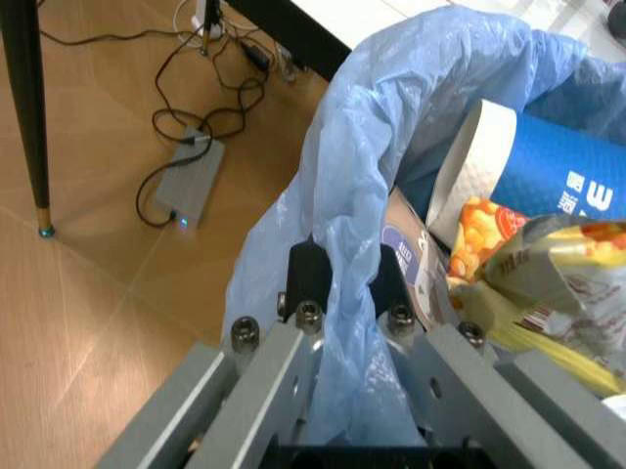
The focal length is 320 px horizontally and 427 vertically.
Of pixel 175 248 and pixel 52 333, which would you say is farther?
pixel 175 248

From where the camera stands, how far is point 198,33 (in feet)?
4.29

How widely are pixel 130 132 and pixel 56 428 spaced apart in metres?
0.66

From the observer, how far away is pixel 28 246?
2.632ft

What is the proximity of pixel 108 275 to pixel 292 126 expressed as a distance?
78.7cm

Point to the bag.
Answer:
(341,226)

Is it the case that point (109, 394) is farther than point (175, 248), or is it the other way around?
point (175, 248)

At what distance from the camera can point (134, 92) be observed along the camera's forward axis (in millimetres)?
1091

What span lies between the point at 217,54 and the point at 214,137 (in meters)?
0.34

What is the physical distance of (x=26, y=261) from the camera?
0.79 metres

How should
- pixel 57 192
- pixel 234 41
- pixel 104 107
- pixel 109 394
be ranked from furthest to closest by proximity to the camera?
pixel 234 41, pixel 104 107, pixel 57 192, pixel 109 394

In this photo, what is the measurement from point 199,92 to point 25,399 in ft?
2.85

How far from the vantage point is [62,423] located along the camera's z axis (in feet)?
2.30

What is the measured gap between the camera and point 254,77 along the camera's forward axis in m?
1.35

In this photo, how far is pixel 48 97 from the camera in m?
0.97

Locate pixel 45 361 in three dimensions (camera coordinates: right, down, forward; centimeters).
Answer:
(-61.6, 21.9, 73.1)

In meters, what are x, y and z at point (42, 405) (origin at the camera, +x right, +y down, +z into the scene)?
(-0.596, 0.284, 0.699)

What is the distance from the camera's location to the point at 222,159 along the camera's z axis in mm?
1124
